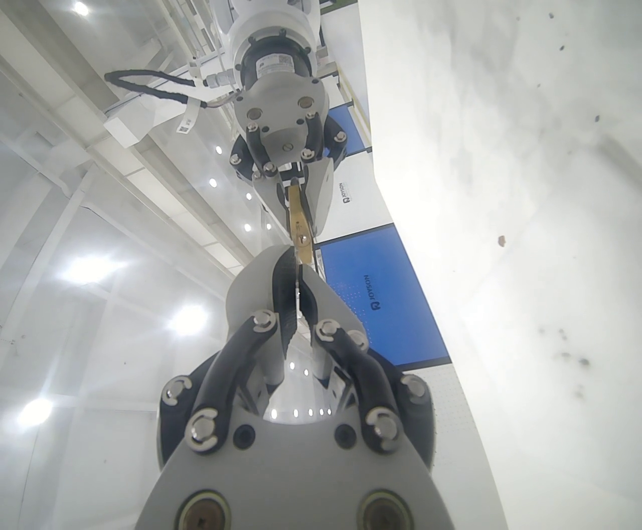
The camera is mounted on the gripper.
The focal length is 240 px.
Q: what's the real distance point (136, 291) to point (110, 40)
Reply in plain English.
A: Roughly 12.1ft.
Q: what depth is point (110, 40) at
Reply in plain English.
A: 10.1ft.
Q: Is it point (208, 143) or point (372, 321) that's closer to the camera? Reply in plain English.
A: Pretty sure it's point (372, 321).
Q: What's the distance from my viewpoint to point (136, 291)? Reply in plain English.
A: Estimated at 11.7ft.
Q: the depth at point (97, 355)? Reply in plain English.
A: Maybe 9.8ft.
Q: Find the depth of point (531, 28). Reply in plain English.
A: The camera is 0.4ft from point (531, 28).
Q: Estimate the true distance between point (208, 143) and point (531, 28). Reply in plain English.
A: Around 19.0ft, point to point.
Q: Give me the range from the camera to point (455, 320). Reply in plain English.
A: The camera is 1.4ft from point (455, 320).
